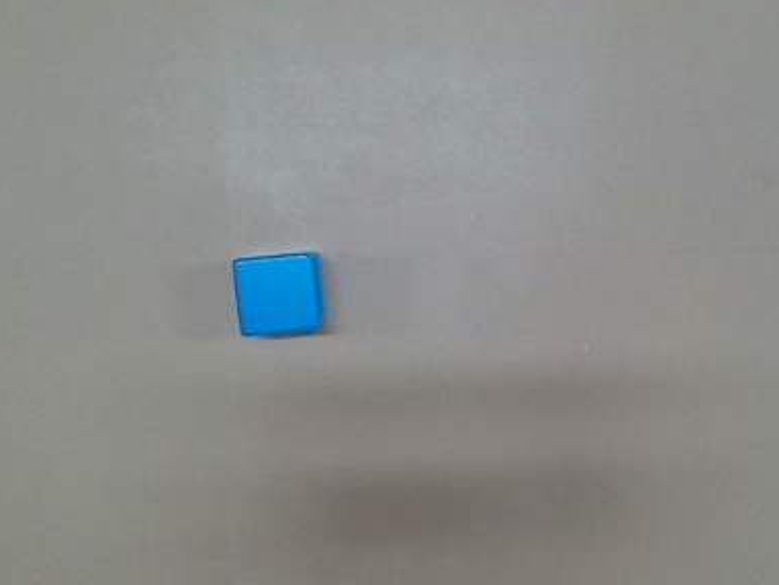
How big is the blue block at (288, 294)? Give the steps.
True size ~ 5.5 cm
Edge pixels: (235, 299), (321, 291)
Apparent size = sqrt((321 - 235)**2 + (299 - 291)**2) = 86 px
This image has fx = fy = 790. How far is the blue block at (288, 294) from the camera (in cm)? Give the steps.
Distance = focal length * true size / apparent size = 790 * 5.5 / 86 = 50.5 cm
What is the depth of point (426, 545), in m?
0.577
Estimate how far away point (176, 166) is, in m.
0.537
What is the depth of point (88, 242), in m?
0.543
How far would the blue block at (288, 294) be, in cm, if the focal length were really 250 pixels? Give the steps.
Distance = focal length * true size / apparent size = 250 * 5.5 / 86 = 16.0 cm
